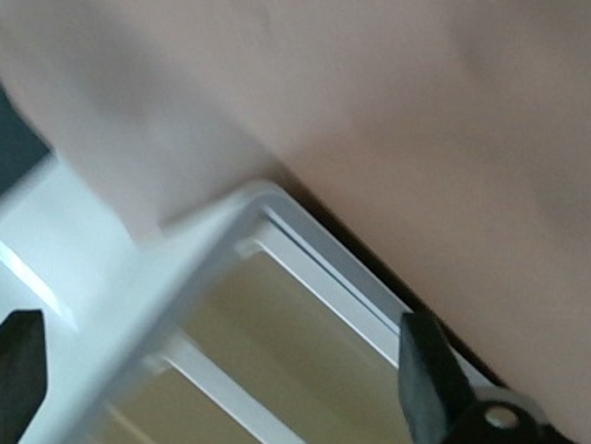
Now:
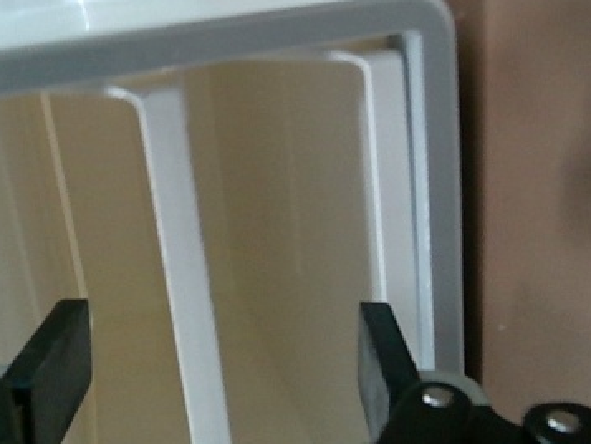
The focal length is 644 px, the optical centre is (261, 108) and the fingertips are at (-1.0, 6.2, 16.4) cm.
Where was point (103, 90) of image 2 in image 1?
[145, 372]
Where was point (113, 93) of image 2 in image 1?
[154, 369]
